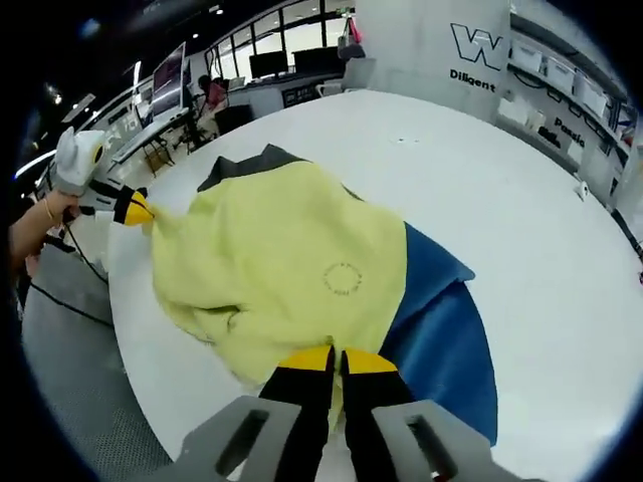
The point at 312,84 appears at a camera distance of 172 cm.
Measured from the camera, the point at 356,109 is 56 cm away.
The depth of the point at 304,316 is 16 cm.
